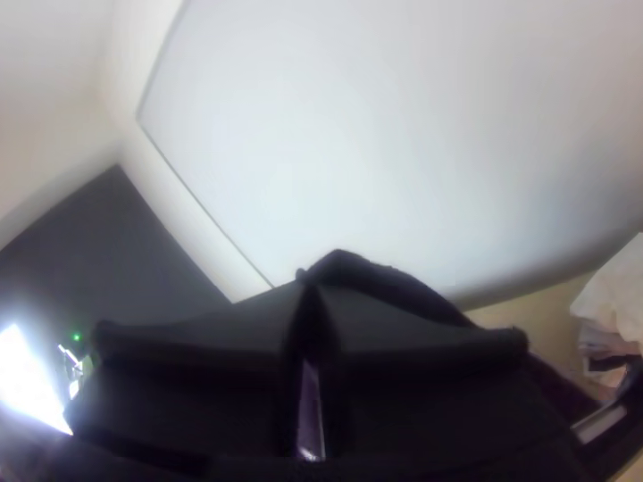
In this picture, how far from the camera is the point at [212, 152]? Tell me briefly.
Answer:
Close to 107.4 cm.
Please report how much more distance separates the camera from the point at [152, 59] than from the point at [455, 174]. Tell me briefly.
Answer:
By about 19.7 cm.
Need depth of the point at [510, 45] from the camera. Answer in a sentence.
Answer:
The camera is 44.1 cm from the point at [510, 45].
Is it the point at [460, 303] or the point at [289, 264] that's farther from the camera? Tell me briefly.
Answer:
Probably the point at [289, 264].
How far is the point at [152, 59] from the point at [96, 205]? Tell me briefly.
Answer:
~101.2 cm
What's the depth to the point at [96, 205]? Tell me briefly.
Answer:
Approximately 145.4 cm.
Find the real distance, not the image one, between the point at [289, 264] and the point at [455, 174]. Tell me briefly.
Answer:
~80.4 cm
